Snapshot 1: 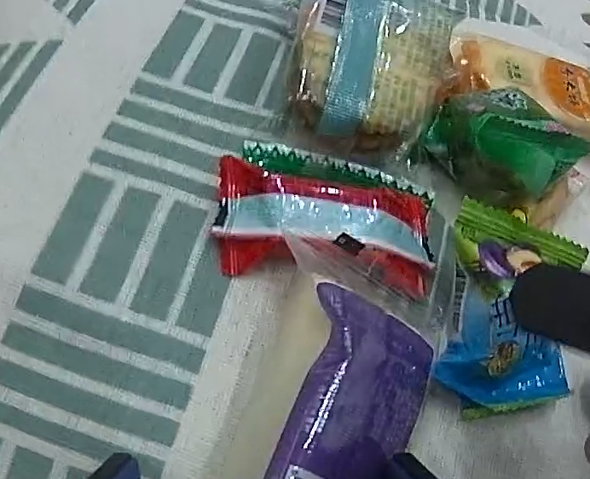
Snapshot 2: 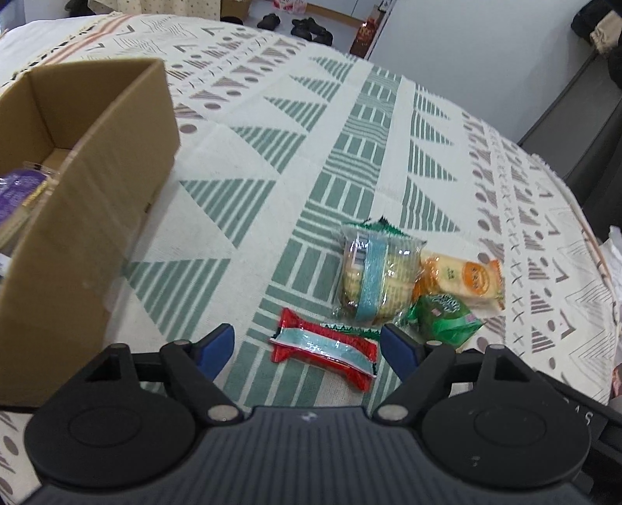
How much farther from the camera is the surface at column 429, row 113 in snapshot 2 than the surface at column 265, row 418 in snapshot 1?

22.1 centimetres.

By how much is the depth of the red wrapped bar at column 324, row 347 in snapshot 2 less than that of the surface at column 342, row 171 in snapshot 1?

3.2 centimetres.

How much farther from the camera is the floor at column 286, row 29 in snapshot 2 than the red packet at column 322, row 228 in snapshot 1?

129.6 centimetres.

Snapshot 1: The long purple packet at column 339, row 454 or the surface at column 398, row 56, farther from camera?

The surface at column 398, row 56.

